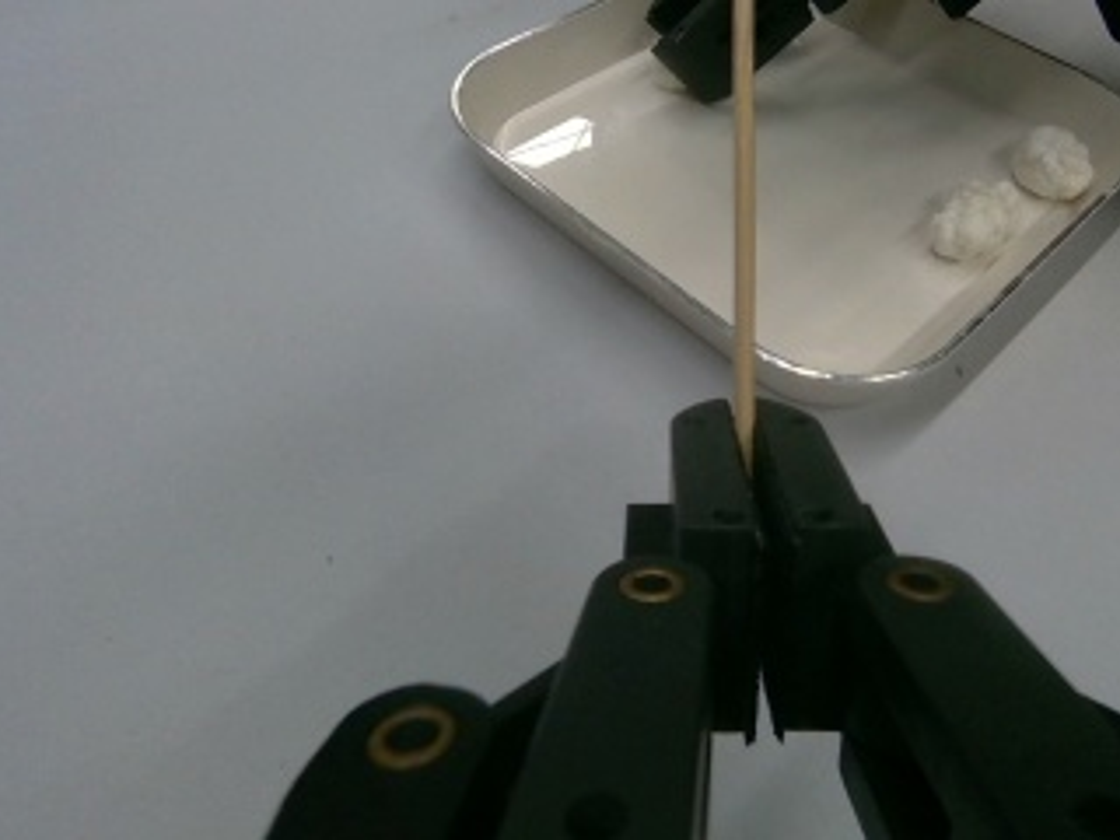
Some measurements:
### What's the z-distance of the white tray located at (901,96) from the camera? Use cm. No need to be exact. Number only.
24

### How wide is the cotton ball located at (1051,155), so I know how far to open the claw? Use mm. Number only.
21

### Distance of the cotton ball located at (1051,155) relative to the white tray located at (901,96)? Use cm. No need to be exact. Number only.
5

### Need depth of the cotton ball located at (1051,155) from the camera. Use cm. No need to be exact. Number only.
21

